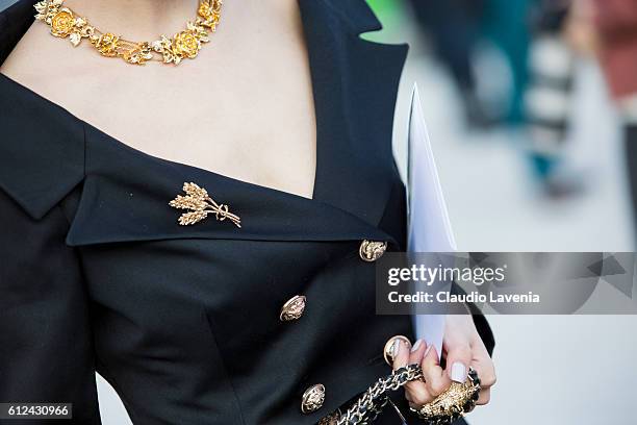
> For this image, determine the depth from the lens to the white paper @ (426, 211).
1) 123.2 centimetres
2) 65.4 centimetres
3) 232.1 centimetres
1
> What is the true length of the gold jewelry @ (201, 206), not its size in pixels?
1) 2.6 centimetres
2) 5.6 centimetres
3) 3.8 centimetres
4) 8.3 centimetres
2
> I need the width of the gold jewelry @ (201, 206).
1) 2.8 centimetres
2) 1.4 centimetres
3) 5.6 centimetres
1
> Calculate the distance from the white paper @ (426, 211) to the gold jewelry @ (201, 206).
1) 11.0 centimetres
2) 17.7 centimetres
2
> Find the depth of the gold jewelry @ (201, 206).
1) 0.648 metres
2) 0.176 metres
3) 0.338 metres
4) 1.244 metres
4
